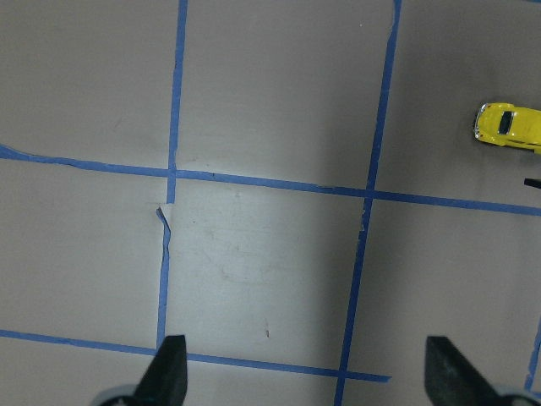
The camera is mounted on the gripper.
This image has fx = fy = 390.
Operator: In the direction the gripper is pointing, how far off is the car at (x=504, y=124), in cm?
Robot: Around 28 cm.
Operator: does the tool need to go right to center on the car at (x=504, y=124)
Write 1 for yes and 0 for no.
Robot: 1
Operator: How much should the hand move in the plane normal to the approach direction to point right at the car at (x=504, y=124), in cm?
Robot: Right: 24 cm; up: 11 cm.
